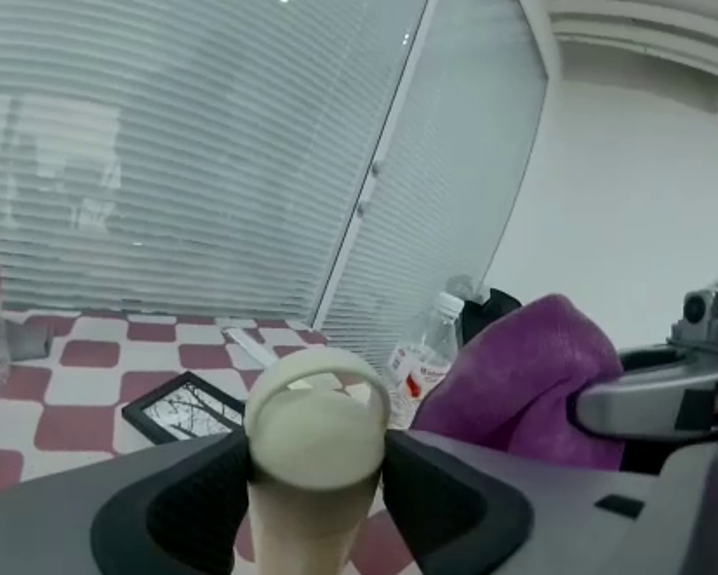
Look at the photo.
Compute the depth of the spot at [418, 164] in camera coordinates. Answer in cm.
Roughly 75.9 cm.
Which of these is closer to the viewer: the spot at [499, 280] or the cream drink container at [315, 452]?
Closer: the cream drink container at [315, 452]
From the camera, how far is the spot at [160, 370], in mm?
Estimated at 295 mm.
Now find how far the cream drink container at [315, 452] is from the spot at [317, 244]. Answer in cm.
approx 59.4 cm
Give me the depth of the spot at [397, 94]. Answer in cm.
Roughly 60.3 cm.
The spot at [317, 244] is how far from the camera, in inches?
Roughly 25.3 in from the viewpoint.
